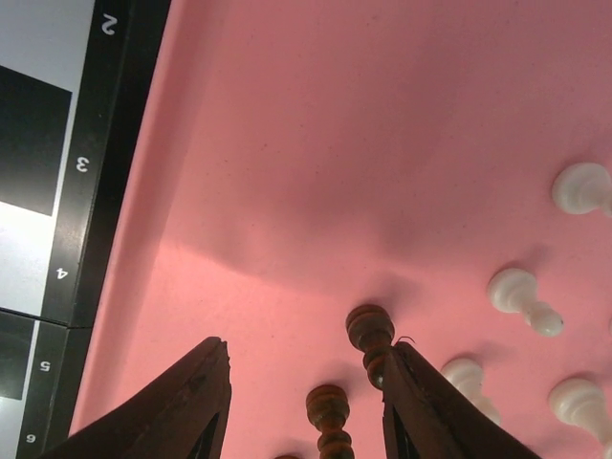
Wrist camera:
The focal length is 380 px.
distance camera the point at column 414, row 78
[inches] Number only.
3.9
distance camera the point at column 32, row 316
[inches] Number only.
4.1
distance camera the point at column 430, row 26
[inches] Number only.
3.7
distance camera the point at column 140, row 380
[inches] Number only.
5.1
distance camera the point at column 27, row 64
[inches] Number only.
3.1
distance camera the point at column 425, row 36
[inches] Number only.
3.7
